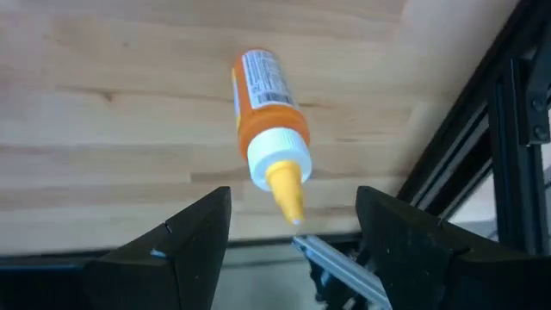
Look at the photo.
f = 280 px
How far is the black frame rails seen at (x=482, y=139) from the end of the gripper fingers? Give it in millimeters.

around 234 millimetres

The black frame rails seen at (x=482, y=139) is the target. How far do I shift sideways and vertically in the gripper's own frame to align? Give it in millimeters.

right by 180 millimetres / down by 20 millimetres

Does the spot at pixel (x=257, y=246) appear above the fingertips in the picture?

no

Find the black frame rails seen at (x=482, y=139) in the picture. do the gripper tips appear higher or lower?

lower

